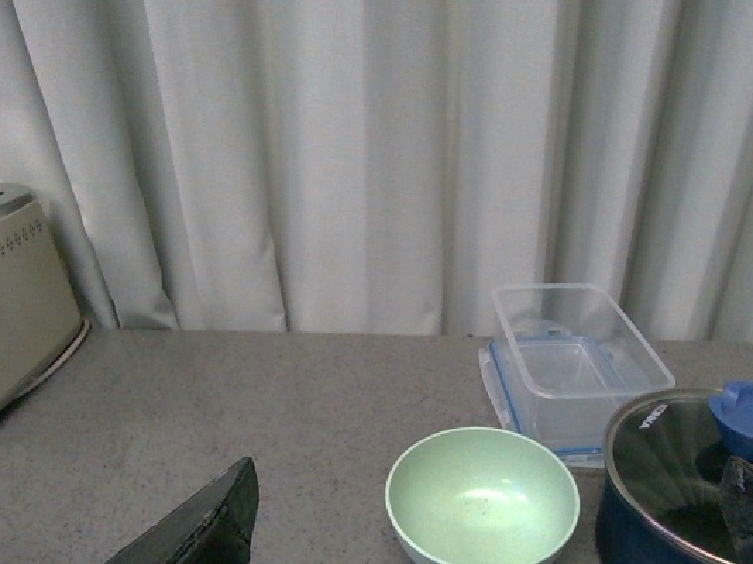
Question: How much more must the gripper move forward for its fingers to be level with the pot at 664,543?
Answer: Around 15 cm to go.

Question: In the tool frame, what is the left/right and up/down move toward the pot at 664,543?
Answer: Shift 13 cm right and 19 cm down.

